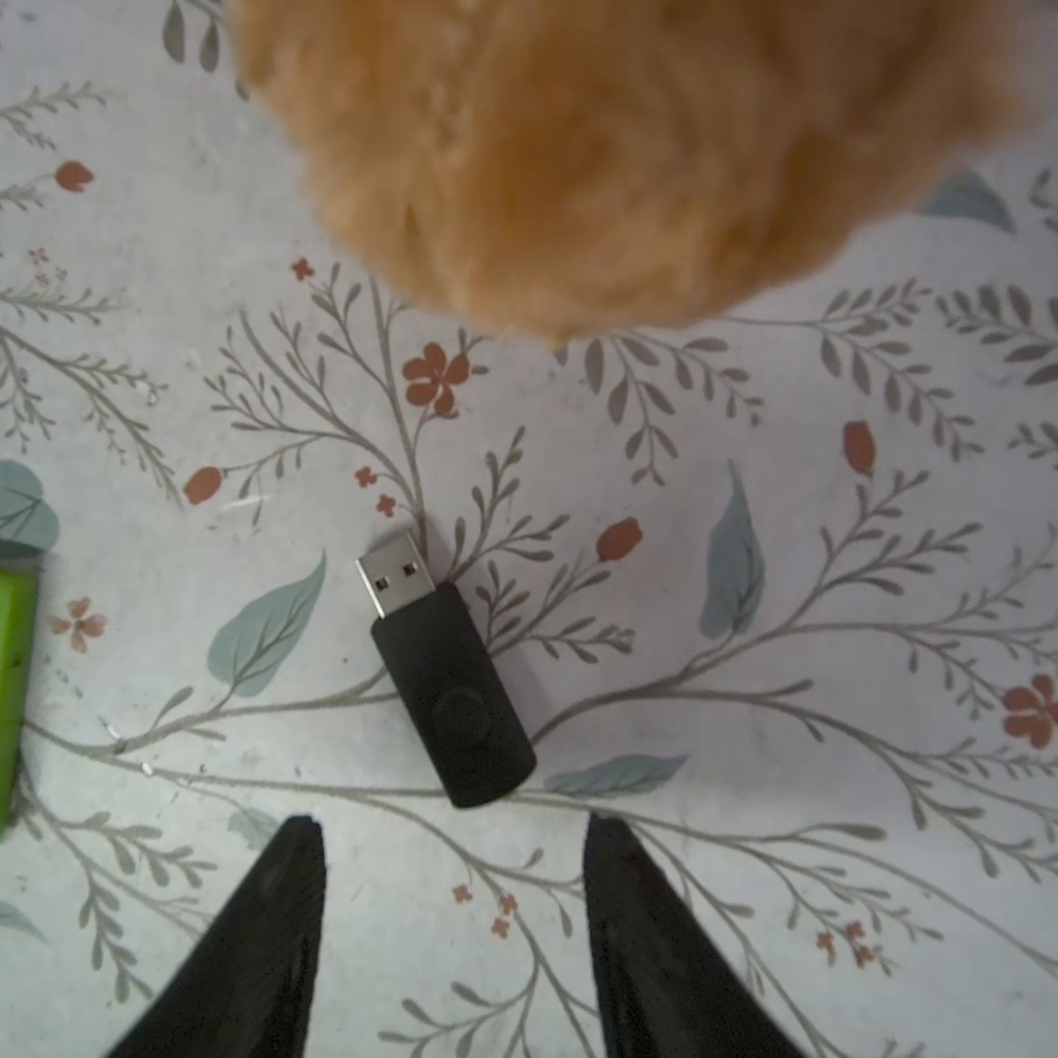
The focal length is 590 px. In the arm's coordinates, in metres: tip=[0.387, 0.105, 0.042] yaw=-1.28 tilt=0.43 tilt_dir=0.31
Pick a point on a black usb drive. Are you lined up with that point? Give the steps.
Black usb drive: at (453, 692)
Where the gripper would land: (457, 791)
Gap right in the image ≈ -0.002 m
Gap up in the image ≈ 0.019 m
Image right, in the arm's axes = (cos(yaw), sin(yaw)) = (cos(-1.28), sin(-1.28)) = (0.287, -0.958)
Image up, in the arm's axes = (-sin(yaw), cos(yaw)) = (0.958, 0.287)
Move = gap right * image right + gap up * image up = -0.002 * (0.287, -0.958) + 0.019 * (0.958, 0.287) = (0.018, 0.007) m
Target = tip + move = (0.387, 0.105) + (0.018, 0.007) = (0.405, 0.112) m
Distance to move = sqrt(0.018^2 + 0.007^2) = 0.019 m
Lined up (within 0.02 m)? 0.019 < 0.02, so yes
